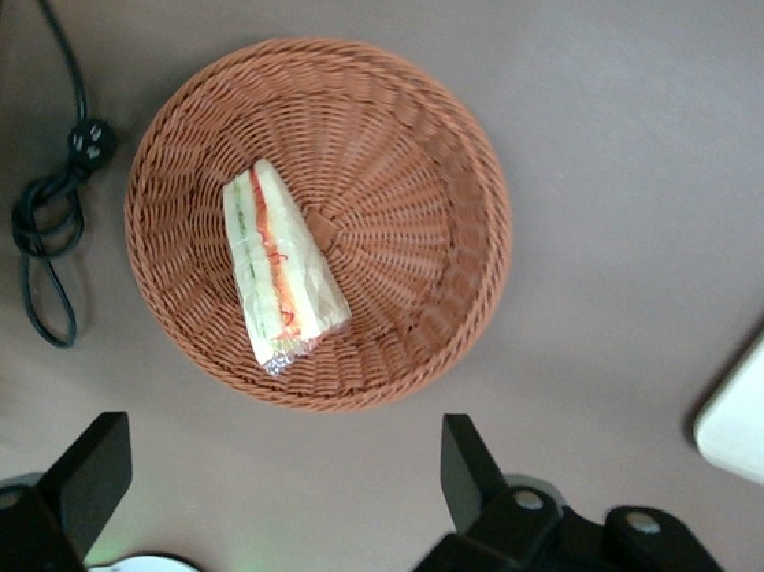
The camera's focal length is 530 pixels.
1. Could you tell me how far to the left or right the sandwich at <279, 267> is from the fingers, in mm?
21 millimetres left
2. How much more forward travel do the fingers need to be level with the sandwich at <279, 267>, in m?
About 0.205 metres
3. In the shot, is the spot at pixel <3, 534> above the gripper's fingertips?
No
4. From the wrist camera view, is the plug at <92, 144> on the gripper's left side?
Yes
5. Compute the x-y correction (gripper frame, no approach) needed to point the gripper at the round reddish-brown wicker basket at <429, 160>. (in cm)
9.1 centimetres right, then 7.9 centimetres up
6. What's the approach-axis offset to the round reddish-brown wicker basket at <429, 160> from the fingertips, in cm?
About 26.4 centimetres
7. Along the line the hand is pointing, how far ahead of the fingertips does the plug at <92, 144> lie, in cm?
About 28.2 centimetres
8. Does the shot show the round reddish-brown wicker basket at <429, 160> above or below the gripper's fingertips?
Above
